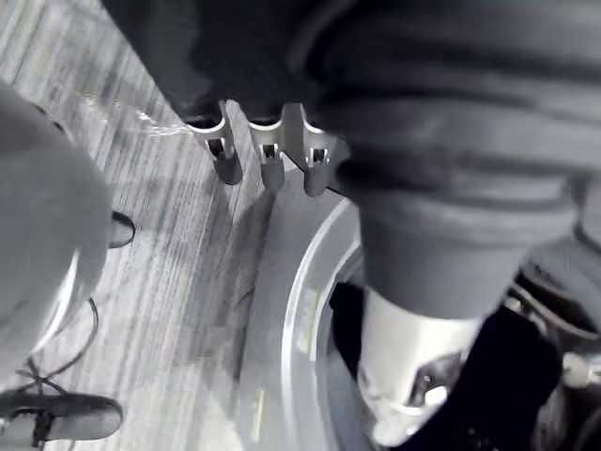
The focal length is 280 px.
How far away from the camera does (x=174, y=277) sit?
0.580m

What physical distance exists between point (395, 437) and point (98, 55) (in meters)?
0.679

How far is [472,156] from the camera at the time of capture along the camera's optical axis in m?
0.053

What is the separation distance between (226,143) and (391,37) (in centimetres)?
10.0

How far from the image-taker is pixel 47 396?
47.8 cm

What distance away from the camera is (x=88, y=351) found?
0.513 meters

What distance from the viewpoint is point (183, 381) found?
1.967ft

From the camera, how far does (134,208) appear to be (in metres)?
0.538

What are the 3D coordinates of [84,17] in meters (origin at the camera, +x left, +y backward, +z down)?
(0.385, -0.485, -0.369)

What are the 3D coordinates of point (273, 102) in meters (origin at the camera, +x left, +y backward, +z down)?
(0.009, -0.072, -0.033)

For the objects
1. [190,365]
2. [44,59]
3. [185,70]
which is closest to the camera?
[185,70]

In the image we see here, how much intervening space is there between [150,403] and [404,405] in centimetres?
64.4

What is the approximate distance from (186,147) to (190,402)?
532 mm

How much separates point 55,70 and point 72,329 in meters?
0.435

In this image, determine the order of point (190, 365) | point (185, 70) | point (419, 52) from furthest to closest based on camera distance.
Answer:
1. point (190, 365)
2. point (185, 70)
3. point (419, 52)

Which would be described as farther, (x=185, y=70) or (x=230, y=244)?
(x=230, y=244)

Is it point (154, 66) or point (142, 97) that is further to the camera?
point (142, 97)

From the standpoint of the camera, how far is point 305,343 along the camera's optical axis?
15.19 inches

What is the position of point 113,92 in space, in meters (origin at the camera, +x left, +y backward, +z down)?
(0.349, -0.511, -0.250)

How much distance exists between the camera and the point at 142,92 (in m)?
0.535

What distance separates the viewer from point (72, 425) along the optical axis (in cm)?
48.1

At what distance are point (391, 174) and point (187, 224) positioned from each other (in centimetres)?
59.3

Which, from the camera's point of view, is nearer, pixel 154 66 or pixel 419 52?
pixel 419 52
